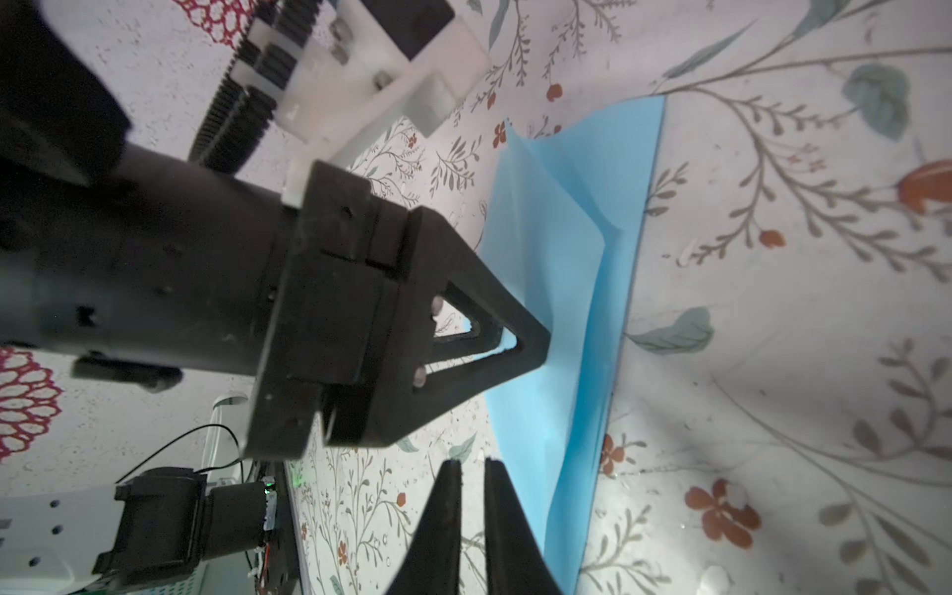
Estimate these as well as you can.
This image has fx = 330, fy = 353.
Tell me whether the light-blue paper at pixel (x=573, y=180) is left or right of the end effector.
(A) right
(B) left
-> (A)
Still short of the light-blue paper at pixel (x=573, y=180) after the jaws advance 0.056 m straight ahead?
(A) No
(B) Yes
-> (B)
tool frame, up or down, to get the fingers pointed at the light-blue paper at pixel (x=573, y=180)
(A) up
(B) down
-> (A)
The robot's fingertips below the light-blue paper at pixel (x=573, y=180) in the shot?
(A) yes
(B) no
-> (A)
